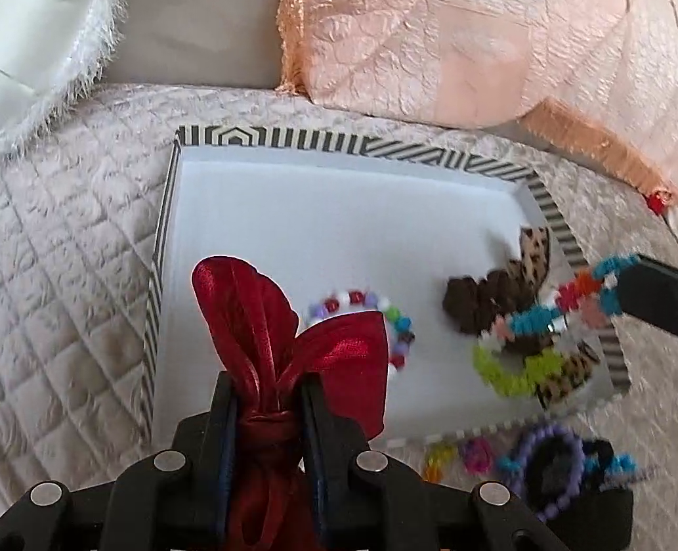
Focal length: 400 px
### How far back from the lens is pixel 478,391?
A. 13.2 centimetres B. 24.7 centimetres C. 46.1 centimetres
B

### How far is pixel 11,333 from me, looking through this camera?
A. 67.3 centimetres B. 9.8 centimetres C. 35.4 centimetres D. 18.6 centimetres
D

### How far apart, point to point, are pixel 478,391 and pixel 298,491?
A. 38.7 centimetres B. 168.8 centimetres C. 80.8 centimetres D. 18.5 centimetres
D

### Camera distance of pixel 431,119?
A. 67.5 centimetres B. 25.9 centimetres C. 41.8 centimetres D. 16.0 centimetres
C

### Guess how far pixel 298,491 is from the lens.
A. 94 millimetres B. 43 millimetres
A

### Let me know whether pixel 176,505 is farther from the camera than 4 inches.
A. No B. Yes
A

